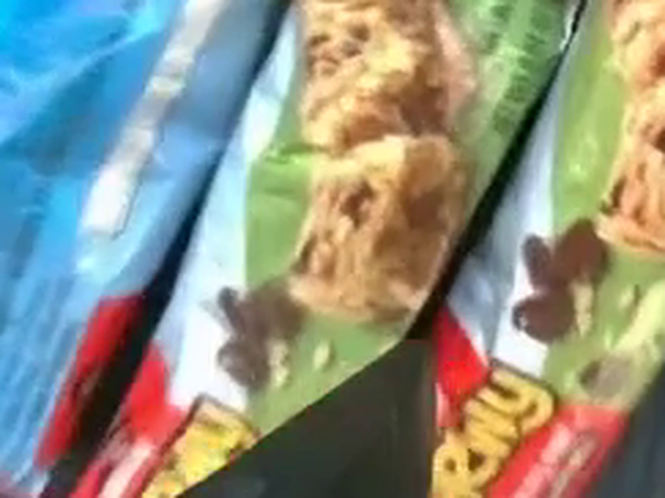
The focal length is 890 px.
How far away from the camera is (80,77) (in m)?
0.122

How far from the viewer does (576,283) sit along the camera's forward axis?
4.66 inches

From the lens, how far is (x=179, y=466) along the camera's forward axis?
139 mm

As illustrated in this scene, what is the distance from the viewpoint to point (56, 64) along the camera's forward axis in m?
0.122

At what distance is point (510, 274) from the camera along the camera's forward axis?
0.397 ft

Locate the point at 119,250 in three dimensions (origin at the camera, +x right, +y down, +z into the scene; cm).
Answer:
(-2.9, 0.0, 13.3)

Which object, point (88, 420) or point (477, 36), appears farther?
point (88, 420)

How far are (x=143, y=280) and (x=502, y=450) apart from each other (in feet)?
0.187

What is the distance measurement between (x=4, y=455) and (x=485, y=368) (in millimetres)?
76

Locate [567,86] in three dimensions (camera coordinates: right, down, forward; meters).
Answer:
(0.031, -0.022, 0.114)

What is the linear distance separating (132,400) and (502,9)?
7.8 centimetres

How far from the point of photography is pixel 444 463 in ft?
0.430

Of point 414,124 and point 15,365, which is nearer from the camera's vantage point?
point 414,124

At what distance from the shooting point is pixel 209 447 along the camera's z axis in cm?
13.7

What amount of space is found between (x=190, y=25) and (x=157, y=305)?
4.5 centimetres

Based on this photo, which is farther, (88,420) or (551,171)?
(88,420)

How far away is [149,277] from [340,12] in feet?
0.158

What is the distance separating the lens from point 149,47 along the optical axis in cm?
12.0

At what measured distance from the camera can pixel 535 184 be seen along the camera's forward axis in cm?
11.8

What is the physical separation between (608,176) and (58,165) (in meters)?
0.073

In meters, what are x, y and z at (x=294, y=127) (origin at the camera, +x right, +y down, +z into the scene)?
(-0.004, -0.016, 0.120)
